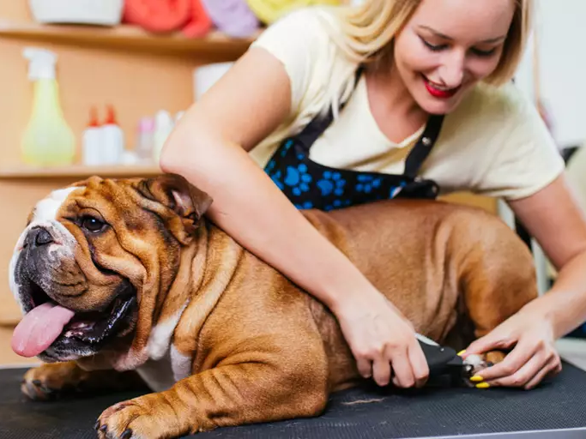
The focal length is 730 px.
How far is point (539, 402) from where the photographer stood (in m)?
1.23

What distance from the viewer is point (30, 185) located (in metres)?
2.89

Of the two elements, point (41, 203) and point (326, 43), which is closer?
point (41, 203)

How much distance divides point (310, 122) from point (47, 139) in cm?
157

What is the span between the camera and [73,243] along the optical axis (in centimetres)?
112

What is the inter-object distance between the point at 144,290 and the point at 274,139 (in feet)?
1.74

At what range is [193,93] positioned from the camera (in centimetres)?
319

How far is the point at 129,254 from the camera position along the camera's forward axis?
3.85 ft

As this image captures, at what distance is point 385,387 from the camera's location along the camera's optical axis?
4.47 feet

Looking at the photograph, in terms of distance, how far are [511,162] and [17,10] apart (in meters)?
2.13

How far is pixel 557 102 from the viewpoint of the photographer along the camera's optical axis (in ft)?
8.22

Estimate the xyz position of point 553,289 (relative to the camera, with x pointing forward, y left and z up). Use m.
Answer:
(1.49, -0.53, -0.14)

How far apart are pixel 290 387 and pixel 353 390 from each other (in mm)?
254

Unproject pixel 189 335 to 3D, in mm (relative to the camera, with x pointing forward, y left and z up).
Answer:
(1223, 174, -195)

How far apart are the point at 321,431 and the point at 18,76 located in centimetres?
230

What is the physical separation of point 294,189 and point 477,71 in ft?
1.47

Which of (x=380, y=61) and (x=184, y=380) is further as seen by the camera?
(x=380, y=61)

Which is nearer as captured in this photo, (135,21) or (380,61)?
(380,61)

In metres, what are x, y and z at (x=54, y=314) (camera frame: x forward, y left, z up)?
(1.13, 0.37, -0.15)

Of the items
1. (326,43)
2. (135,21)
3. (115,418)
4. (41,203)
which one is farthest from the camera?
(135,21)

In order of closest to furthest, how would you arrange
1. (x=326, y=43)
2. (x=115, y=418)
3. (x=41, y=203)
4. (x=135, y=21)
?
(x=115, y=418) → (x=41, y=203) → (x=326, y=43) → (x=135, y=21)

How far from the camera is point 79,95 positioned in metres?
2.99

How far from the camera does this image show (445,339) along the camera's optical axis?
158 cm
